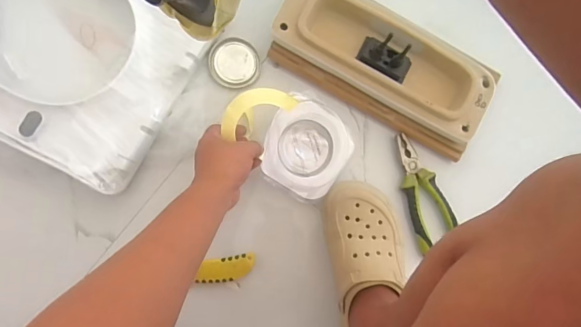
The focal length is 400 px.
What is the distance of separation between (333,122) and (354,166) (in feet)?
0.279

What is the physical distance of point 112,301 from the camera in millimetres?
291

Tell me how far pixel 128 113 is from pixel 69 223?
0.184 m

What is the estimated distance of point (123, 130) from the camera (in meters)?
0.583

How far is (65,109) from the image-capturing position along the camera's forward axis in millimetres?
578

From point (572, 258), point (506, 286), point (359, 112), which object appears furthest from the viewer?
point (359, 112)

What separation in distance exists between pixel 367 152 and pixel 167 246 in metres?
0.385

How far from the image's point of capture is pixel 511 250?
20.4 centimetres

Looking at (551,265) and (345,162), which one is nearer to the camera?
(551,265)

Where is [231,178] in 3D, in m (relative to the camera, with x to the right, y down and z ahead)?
(-0.065, 0.018, 0.457)

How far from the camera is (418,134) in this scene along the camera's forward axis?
63.8cm

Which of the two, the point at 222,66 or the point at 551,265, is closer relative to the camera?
the point at 551,265

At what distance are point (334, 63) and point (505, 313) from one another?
1.582 feet

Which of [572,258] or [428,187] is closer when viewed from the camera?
[572,258]

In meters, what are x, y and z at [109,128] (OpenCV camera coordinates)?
(-0.247, -0.047, 0.580)

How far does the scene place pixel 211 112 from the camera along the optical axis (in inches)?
24.40

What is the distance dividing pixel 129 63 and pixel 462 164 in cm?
51.9

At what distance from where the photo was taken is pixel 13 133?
0.562 metres

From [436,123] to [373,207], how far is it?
16.7 centimetres

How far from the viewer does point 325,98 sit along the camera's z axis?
0.648 meters

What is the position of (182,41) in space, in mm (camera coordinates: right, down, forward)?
(-152, -172, 604)

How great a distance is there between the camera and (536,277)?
18.4 centimetres

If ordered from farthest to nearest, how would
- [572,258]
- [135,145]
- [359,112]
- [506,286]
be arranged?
[359,112] > [135,145] > [506,286] > [572,258]
